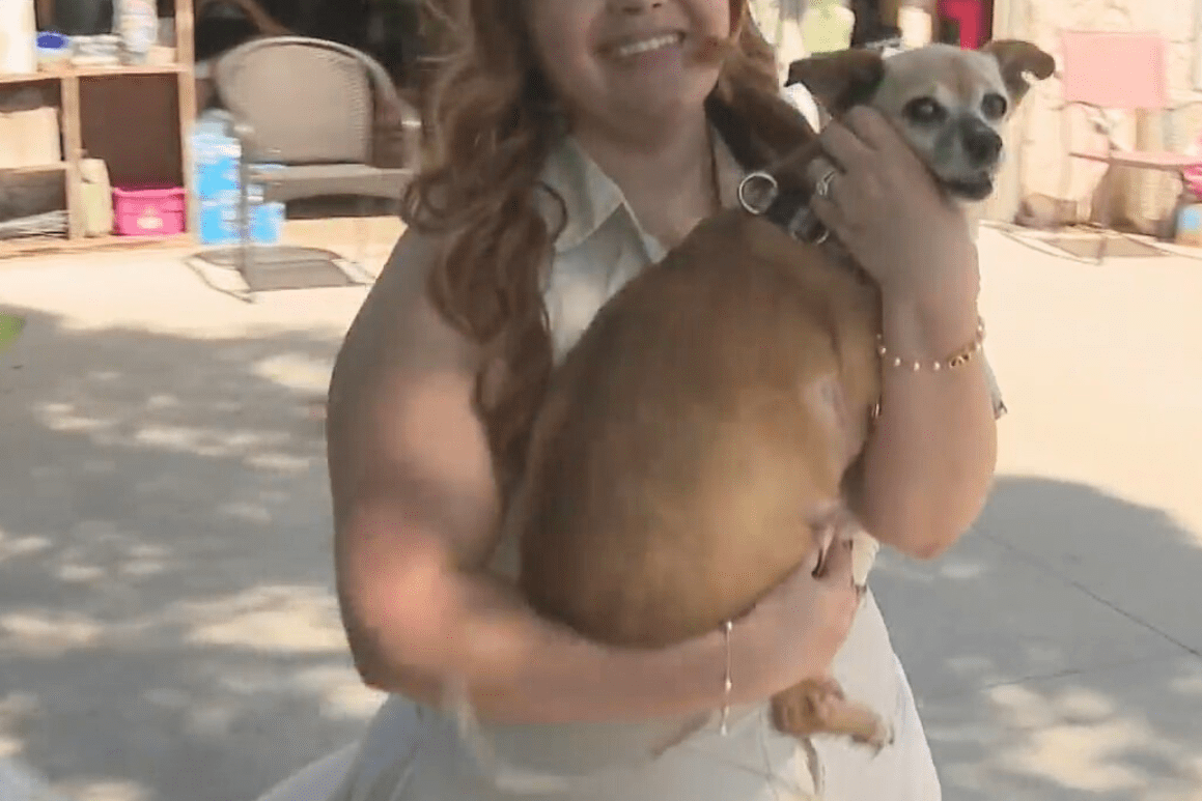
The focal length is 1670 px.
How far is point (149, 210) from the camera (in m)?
7.957
